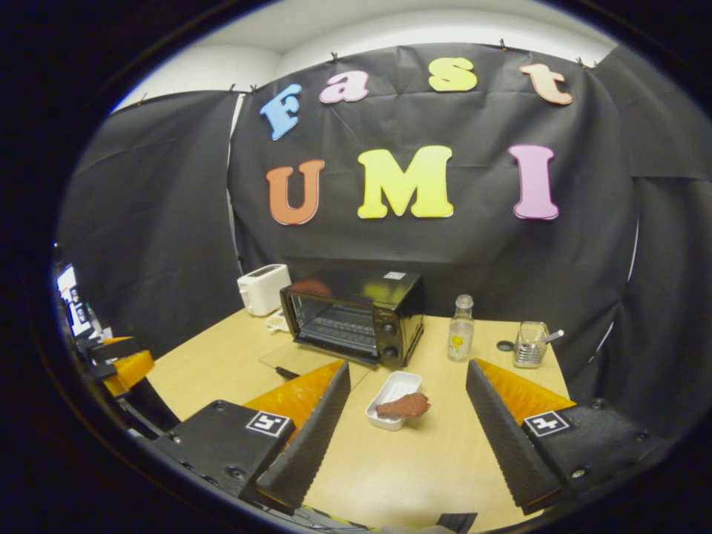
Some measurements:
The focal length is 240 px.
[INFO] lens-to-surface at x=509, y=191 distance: 24.3 inches
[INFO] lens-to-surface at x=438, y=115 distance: 25.9 inches
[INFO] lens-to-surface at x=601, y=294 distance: 20.2 inches
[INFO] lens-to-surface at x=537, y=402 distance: 2.7 inches
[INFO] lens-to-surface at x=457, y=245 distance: 29.4 inches
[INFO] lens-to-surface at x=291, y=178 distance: 38.0 inches
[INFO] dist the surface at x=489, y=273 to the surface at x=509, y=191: 13.0 inches
